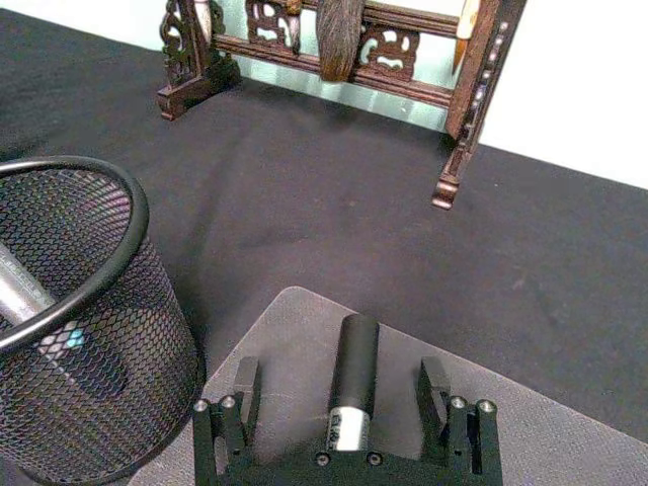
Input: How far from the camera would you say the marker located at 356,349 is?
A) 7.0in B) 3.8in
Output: A)
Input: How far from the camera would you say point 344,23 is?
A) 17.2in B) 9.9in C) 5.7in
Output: B)
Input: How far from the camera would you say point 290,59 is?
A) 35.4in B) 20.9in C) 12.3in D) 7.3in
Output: C)
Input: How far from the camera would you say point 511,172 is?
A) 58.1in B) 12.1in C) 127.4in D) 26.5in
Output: B)
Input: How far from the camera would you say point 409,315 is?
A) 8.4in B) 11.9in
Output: A)
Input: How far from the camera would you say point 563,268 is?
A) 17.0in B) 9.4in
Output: B)
